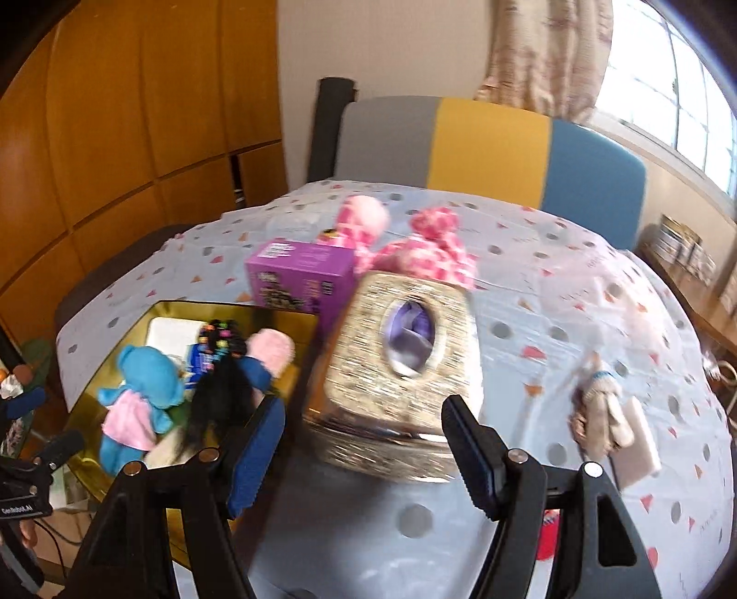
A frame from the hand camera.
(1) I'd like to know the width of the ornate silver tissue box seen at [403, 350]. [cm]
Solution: 11.8
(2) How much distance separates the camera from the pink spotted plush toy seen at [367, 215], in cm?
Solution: 36.5
